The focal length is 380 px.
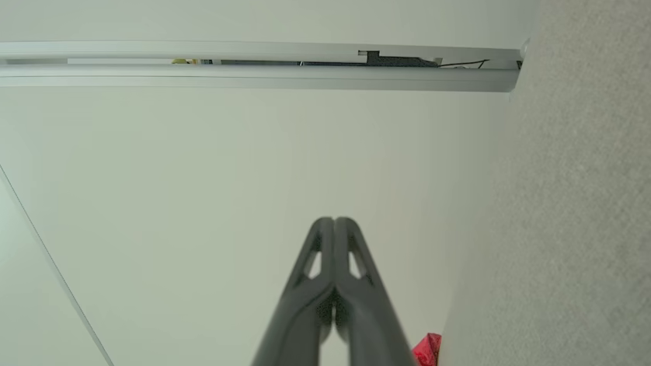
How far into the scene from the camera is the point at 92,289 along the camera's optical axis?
1.032 m

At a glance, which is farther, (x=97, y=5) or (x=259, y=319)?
(x=259, y=319)

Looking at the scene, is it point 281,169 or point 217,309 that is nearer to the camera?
point 281,169

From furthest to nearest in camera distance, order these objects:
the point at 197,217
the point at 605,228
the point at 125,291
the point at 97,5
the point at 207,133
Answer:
the point at 125,291 → the point at 197,217 → the point at 207,133 → the point at 97,5 → the point at 605,228

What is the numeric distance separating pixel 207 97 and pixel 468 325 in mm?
564

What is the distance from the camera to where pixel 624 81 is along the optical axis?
188 millimetres

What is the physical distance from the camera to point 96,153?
78.3 cm

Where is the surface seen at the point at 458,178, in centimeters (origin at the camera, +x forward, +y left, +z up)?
(75.4, -26.7, 1.0)

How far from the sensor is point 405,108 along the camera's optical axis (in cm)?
68.2

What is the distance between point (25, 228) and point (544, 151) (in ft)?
3.588

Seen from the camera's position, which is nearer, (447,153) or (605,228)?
(605,228)

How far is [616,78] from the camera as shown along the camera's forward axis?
7.65 inches

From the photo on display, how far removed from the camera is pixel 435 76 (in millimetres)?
652

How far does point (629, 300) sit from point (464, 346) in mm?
296

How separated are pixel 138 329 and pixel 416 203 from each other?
35.89 inches

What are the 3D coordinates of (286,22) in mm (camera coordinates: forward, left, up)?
(622, 61, 255)

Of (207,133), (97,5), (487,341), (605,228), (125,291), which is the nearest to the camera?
(605,228)

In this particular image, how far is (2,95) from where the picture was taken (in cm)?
72.6

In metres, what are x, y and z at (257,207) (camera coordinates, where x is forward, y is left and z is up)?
(0.834, 0.147, -0.052)

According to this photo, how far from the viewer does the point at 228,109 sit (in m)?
0.709

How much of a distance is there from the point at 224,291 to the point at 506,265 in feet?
2.710

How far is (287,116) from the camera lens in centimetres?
70.7

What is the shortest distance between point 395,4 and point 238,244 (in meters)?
0.605
